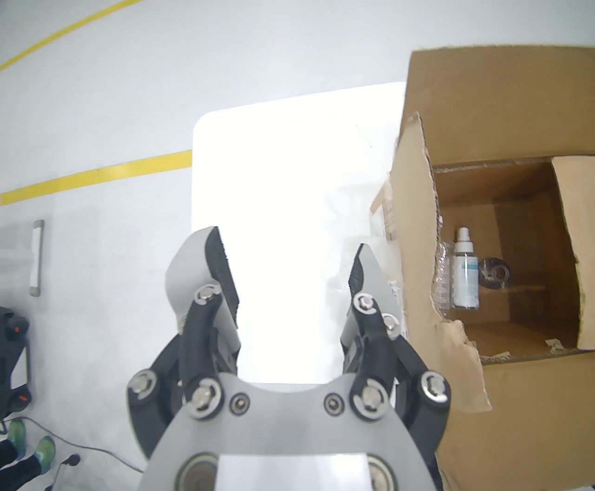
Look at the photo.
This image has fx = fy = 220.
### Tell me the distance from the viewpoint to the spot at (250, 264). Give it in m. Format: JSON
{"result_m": 0.46}

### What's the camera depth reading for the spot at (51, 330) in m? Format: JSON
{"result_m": 1.21}

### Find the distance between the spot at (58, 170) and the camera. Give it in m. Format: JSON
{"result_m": 1.36}

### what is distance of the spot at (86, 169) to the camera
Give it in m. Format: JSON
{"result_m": 1.32}

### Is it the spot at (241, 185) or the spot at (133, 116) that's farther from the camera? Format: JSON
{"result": "spot at (133, 116)"}

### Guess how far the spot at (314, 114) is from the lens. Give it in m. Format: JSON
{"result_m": 0.47}

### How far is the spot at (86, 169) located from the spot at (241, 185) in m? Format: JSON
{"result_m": 1.49}

